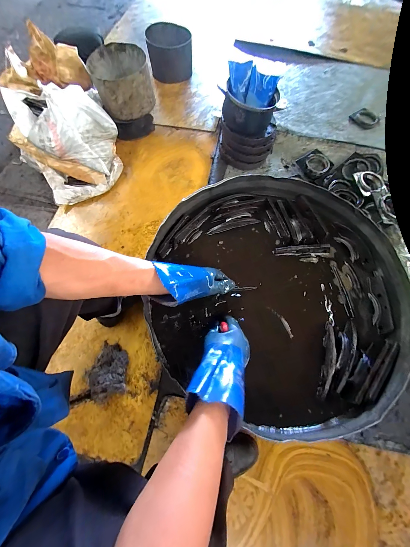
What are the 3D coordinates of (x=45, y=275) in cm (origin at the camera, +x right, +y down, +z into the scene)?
(-23.0, 0.2, 30.6)

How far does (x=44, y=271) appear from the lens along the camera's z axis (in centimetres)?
30.4

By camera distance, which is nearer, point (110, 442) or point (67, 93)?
point (110, 442)

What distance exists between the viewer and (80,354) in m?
0.80

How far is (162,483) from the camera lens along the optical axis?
0.24 metres

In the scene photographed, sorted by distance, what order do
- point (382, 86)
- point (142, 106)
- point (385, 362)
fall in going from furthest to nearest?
point (382, 86) > point (142, 106) > point (385, 362)

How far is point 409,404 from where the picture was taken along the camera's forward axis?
698 millimetres

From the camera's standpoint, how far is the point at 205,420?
0.29 metres

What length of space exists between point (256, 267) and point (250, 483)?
0.70 metres

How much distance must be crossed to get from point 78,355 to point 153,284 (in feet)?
2.05

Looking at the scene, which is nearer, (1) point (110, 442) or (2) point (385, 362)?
(2) point (385, 362)

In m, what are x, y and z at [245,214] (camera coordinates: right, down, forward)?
(0.112, -0.165, 0.594)

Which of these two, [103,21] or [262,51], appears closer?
[262,51]

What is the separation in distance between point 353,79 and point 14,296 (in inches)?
79.56

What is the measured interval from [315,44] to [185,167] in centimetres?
139.2

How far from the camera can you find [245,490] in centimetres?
67.1

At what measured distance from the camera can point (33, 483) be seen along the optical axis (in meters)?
0.31

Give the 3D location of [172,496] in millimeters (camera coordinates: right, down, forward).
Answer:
(-35, 237, 226)

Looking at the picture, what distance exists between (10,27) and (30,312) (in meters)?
2.58

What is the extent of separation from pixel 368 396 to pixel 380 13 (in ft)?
8.82

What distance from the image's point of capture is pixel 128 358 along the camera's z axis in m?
0.79

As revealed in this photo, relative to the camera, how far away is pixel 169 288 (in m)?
0.38

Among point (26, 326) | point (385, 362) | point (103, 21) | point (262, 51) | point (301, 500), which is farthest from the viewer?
point (103, 21)
